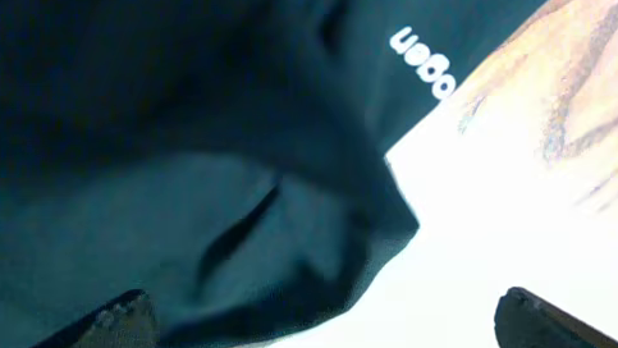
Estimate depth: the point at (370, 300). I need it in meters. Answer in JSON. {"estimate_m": 0.196}
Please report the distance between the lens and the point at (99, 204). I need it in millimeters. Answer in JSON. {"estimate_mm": 155}
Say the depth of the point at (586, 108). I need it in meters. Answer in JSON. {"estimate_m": 0.190}
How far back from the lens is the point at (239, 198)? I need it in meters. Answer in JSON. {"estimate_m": 0.163}
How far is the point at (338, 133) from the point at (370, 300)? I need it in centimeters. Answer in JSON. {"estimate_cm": 8.4}
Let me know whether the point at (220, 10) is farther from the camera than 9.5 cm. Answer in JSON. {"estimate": true}
